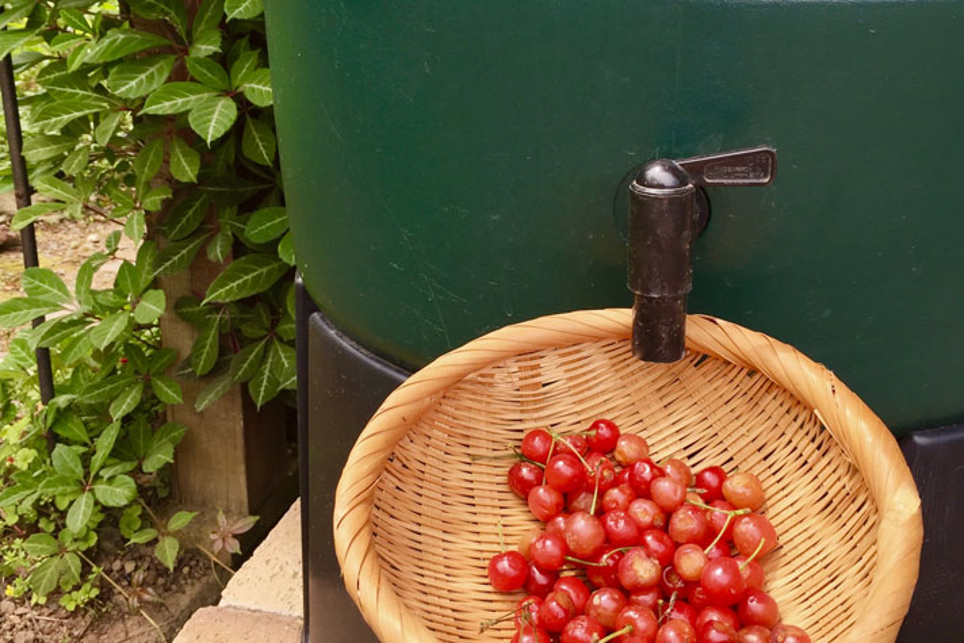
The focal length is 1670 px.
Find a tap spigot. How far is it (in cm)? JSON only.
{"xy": [674, 238], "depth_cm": 81.8}
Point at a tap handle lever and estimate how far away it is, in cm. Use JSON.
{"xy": [733, 167], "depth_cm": 81.6}
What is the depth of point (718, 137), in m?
0.832
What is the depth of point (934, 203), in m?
0.845
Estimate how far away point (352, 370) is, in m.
0.987
